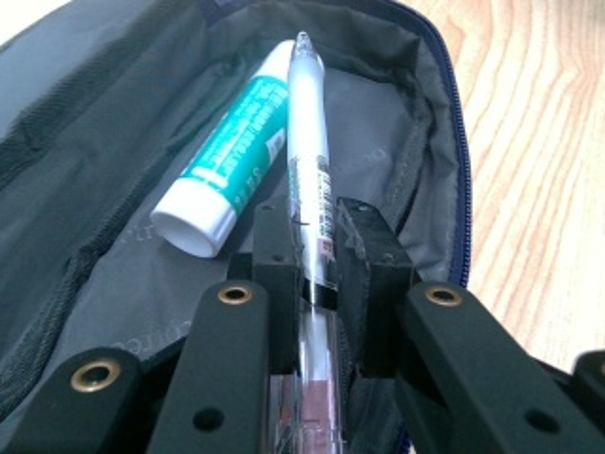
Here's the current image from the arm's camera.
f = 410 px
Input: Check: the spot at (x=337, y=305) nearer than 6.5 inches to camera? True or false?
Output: True
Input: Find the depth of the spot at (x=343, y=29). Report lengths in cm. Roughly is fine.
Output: 18 centimeters
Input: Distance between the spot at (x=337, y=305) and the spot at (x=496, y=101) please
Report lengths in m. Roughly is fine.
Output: 0.17 meters
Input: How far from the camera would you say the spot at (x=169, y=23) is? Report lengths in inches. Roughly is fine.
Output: 6 inches
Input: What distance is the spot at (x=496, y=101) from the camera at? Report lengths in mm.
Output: 210 millimeters
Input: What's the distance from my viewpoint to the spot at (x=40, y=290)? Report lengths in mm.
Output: 124 millimeters
